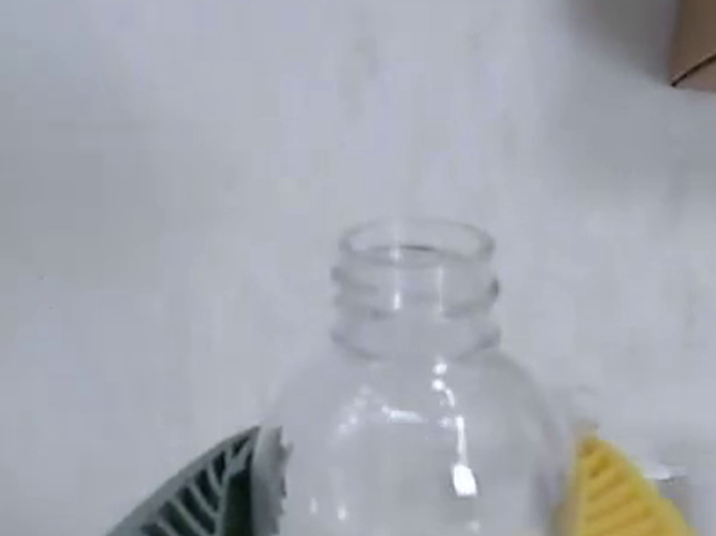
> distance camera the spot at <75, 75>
9.8 inches.
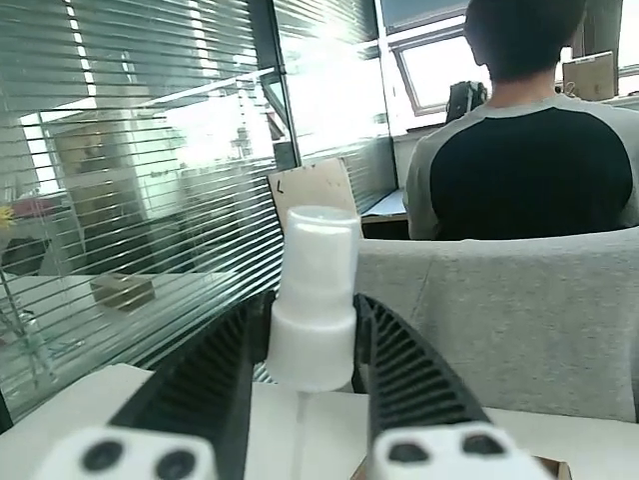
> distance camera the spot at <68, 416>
27.6 inches.
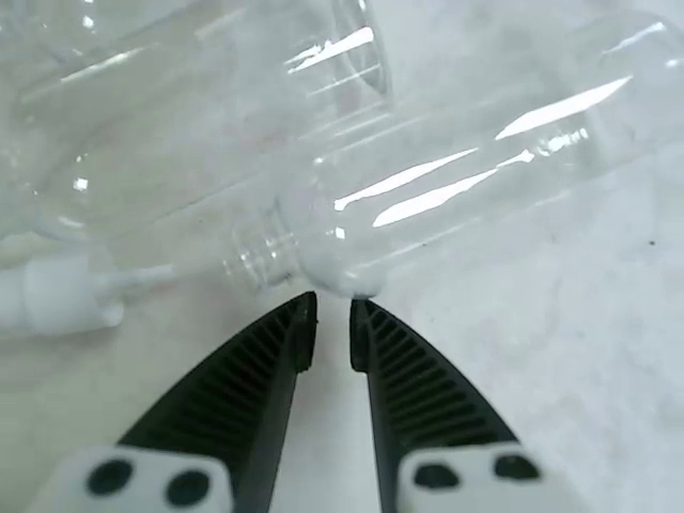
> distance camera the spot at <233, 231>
5.7 inches.
